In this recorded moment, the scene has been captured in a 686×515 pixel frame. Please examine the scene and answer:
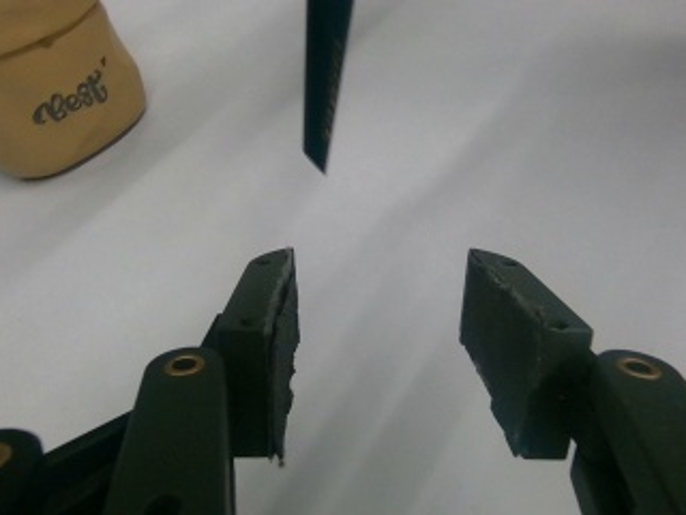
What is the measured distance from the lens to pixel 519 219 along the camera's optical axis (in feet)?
0.680

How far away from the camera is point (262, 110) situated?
0.244 m

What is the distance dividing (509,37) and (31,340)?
29.0cm

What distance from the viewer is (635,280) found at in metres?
0.191

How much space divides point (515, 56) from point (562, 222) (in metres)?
0.116

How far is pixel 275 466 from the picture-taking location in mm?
155

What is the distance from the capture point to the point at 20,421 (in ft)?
0.534

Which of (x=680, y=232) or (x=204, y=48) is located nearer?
(x=680, y=232)

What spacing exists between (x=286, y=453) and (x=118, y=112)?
0.174 m

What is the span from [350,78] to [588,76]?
13.2cm

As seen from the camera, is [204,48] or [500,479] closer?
[500,479]

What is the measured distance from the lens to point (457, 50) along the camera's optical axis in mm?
269

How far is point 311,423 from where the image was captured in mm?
162

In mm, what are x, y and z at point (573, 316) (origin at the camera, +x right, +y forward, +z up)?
(37, 75, -10)

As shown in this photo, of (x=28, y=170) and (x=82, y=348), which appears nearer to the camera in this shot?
(x=82, y=348)

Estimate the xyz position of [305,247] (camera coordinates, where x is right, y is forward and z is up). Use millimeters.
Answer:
(-16, 200, 4)

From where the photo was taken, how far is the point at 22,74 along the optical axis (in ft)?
0.591

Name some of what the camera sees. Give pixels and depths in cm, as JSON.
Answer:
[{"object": "tan cup", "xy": [37, 97], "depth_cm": 18.9}]
